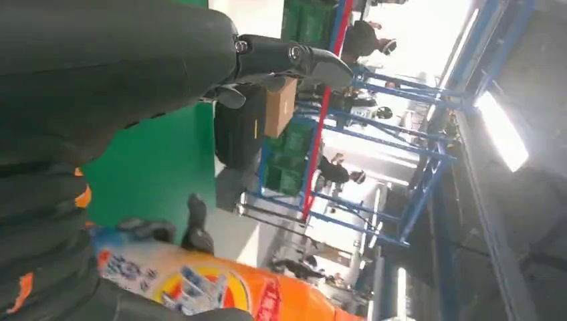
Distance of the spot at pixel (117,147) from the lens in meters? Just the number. 0.56
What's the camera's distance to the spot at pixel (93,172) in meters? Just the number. 0.52
